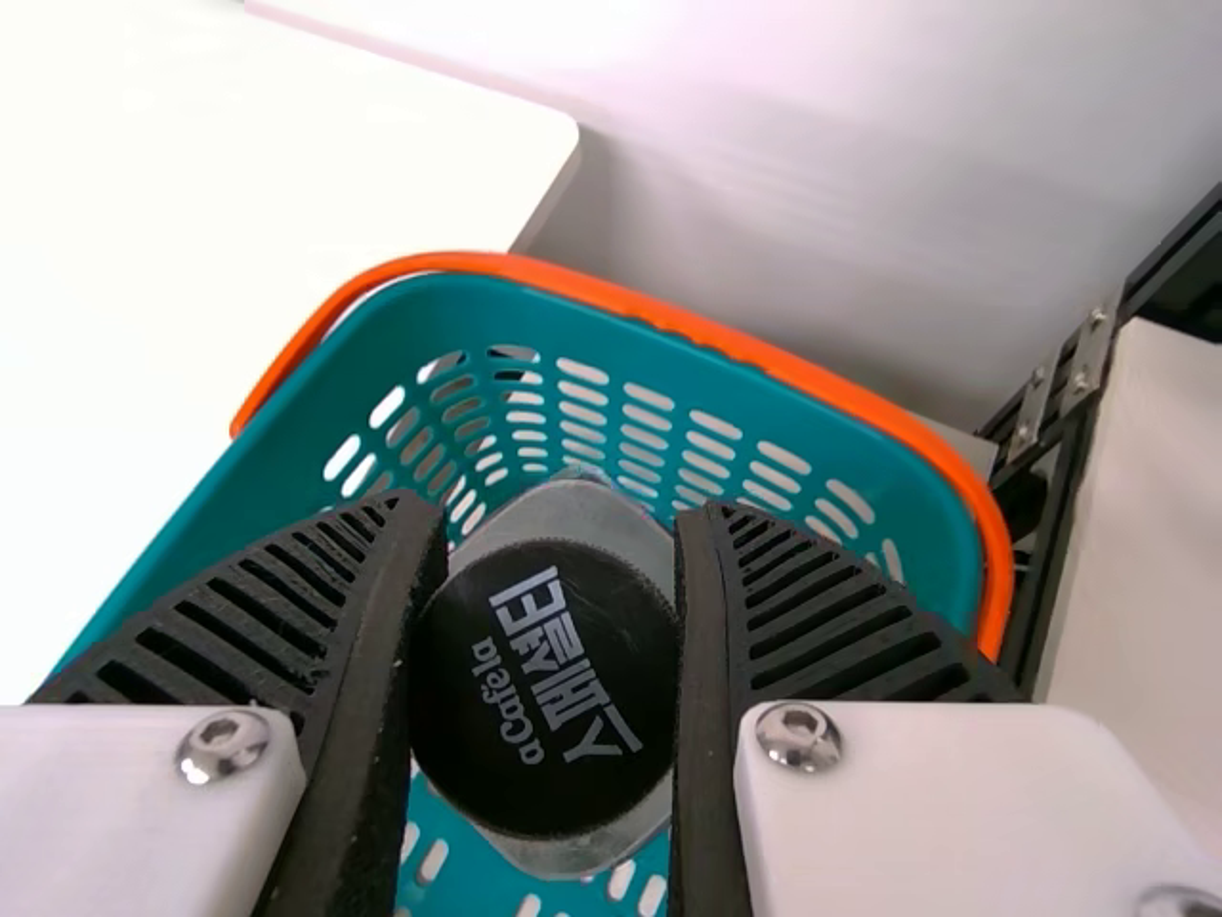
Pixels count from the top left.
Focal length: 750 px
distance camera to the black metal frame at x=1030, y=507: 15.2 inches.
